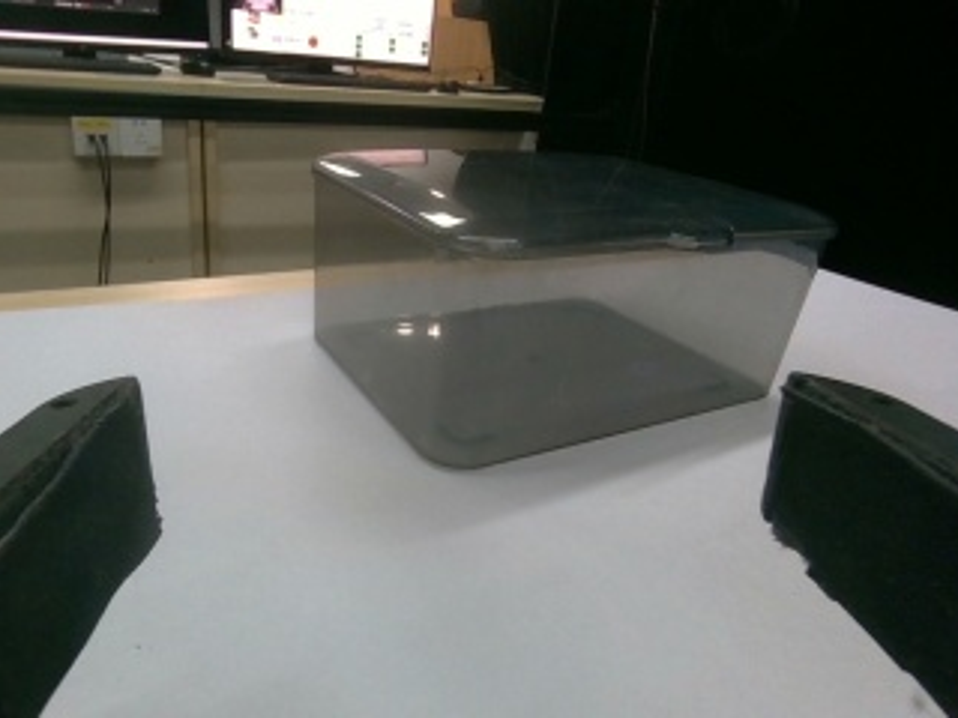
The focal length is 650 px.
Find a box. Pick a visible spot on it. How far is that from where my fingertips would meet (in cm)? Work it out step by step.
Where the fingertips would meet: at (448, 402), depth: about 11.4 cm
Box: at (561, 294), depth: about 25.5 cm
Ahead = object depth - fingertip depth = 25.5 - 11.4 = 14.1 cm
Right of the fingertips: about 5.6 cm
Down from the fingertips: about -3.3 cm
Distance = sqrt(ahead^2 + right^2 + down^2) = sqrt(14.1^2 + 5.6^2 + (-3.3)^2) = 15.5 cm
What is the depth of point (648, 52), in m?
1.388
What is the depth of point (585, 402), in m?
0.290
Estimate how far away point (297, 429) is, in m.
0.295
